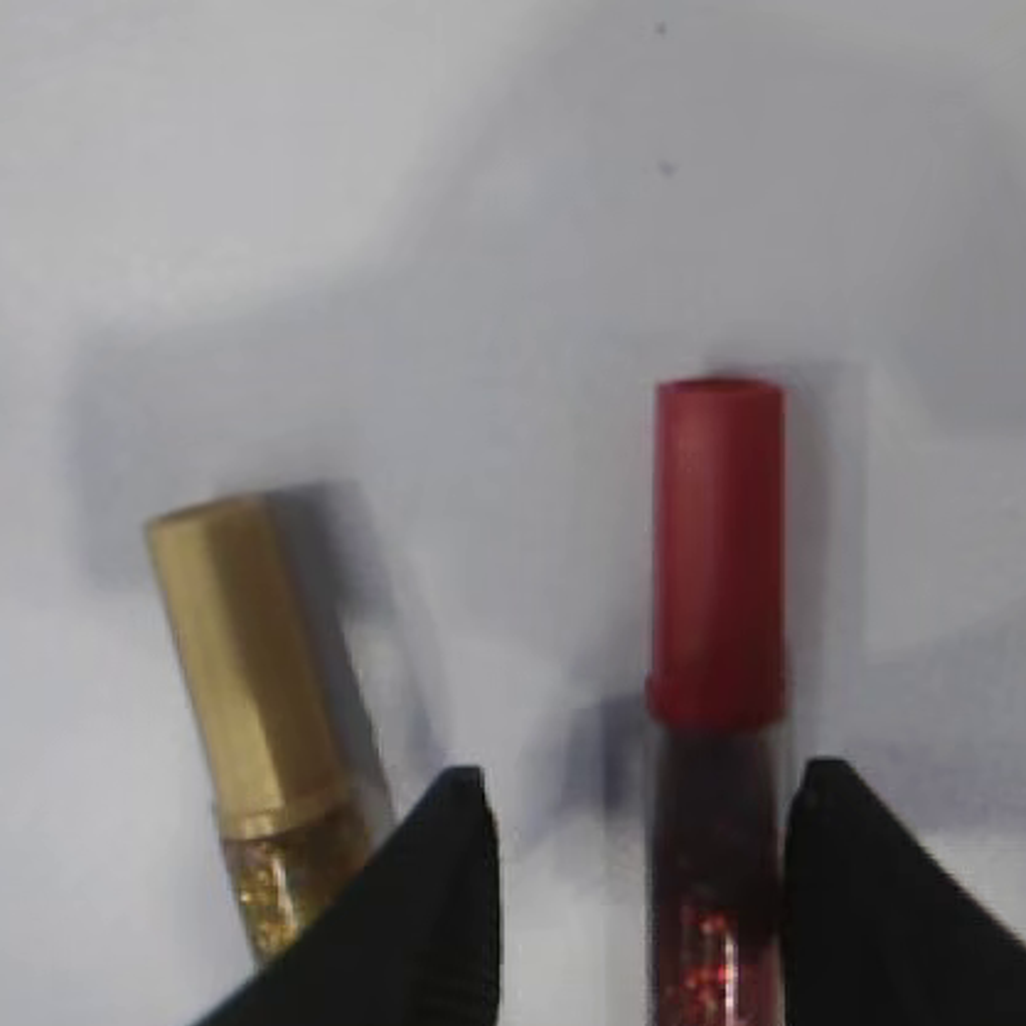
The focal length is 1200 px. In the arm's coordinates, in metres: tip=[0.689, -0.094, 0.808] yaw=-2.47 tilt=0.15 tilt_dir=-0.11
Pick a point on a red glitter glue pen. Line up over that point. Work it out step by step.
Red glitter glue pen: at (714, 741)
Spot straight below the gripper: (633, 798)
Error right in the image ≈ 0.008 m
Error up in the image ≈ 0.009 m
Image right, in the arm's axes = (cos(yaw), sin(yaw)) = (cos(-2.47), sin(-2.47)) = (-0.783, -0.622)
Image up, in the arm's axes = (-sin(yaw), cos(yaw)) = (0.622, -0.783)
Move = error right × image right + error up × image up = 0.008 × (-0.783, -0.622) + 0.009 × (0.622, -0.783) = (-0.001, -0.012) m
Target = tip + move = (0.689, -0.094) + (-0.001, -0.012) = (0.688, -0.106) m
Length of the move = √((-0.001)² + (-0.012)²) = 0.012 m
Lined up to begin with (within 0.02 m)? 0.012 < 0.02, so yes
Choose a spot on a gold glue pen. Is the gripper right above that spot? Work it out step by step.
Gold glue pen: at (266, 714)
Spot straight below the gripper: (633, 798)
Error right in the image ≈ -0.035 m
Error up in the image ≈ 0.009 m
Image right, in the arm's axes = (cos(yaw), sin(yaw)) = (cos(-2.47), sin(-2.47)) = (-0.783, -0.622)
Image up, in the arm's axes = (-sin(yaw), cos(yaw)) = (0.622, -0.783)
Move = error right × image right + error up × image up = -0.035 × (-0.783, -0.622) + 0.009 × (0.622, -0.783) = (0.033, 0.015) m
Target = tip + move = (0.689, -0.094) + (0.033, 0.015) = (0.722, -0.079) m
Length of the move = √(0.033² + 0.015²) = 0.036 m
Lined up (within 0.02 m)? 0.036 ≥ 0.02, so no
